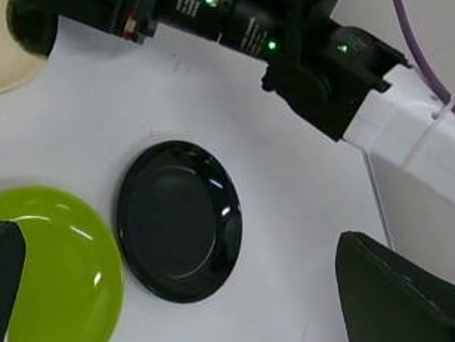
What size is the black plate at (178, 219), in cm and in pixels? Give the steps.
Physical size ≈ 14.9 cm
Edge pixels: (178, 141), (178, 302)
Size in pixels = 302 − 141 = 161 px
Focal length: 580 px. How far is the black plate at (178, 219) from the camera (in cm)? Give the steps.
Distance = focal length × physical size ÷ size in pixels = 580 × 14.9 ÷ 161 = 53.7 cm
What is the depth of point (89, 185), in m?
0.49
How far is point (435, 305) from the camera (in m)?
0.09
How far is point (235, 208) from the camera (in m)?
0.59
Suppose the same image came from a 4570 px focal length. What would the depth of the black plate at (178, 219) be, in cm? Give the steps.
Distance = focal length × physical size ÷ size in pixels = 4570 × 14.9 ÷ 161 = 422.9 cm
